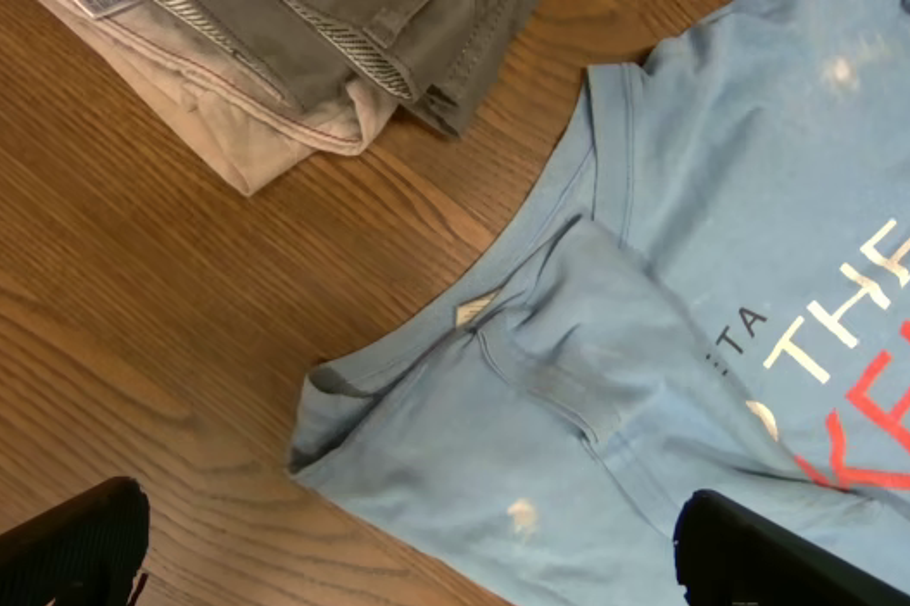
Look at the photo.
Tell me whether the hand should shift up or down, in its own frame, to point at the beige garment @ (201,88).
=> up
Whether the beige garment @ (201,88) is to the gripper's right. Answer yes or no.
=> no
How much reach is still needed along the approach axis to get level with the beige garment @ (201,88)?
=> 19.5 cm
